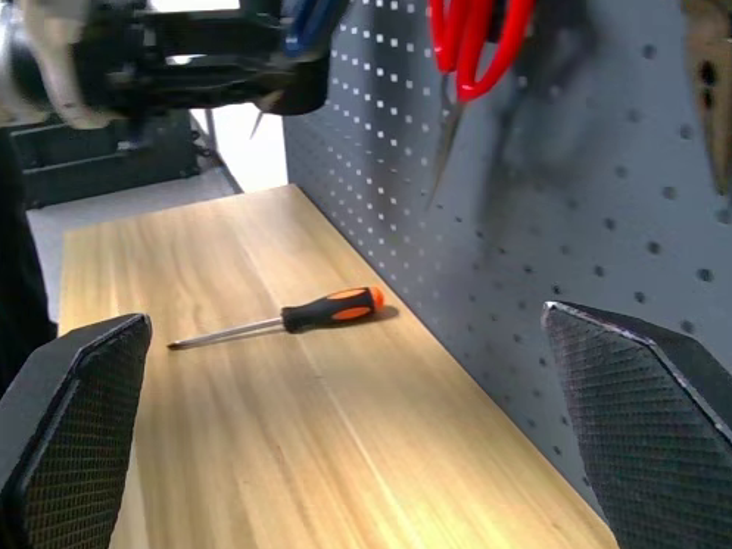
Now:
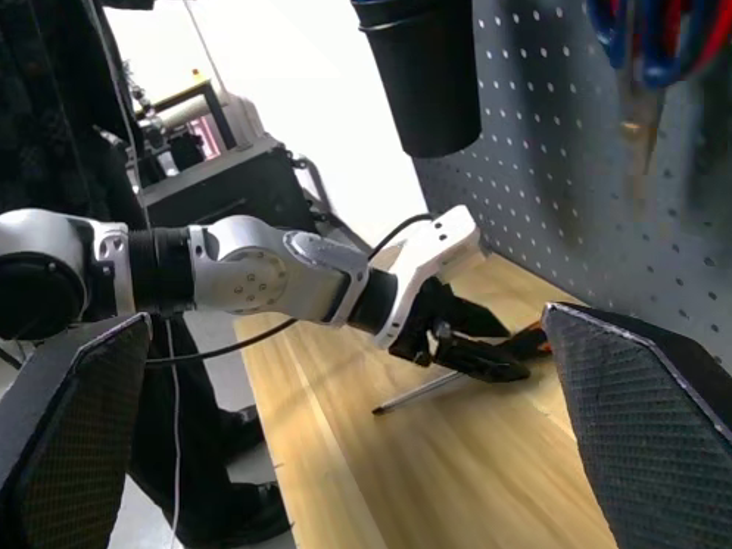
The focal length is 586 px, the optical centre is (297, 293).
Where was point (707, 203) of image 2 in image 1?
[482, 218]
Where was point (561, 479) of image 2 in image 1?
[311, 434]
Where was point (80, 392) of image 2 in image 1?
on the gripper
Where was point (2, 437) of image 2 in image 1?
on the gripper
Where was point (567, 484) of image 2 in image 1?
[313, 440]
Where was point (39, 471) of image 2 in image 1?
on the gripper
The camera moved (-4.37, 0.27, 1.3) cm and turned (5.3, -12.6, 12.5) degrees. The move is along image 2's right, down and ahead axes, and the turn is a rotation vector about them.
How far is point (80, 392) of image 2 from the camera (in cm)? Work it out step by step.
Same point in image 1: it moves with the camera, so can't triangulate
Depth by eye ~ 7.2 cm
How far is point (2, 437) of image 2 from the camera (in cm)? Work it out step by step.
Same point in image 1: it moves with the camera, so can't triangulate
Depth by eye ~ 6.4 cm
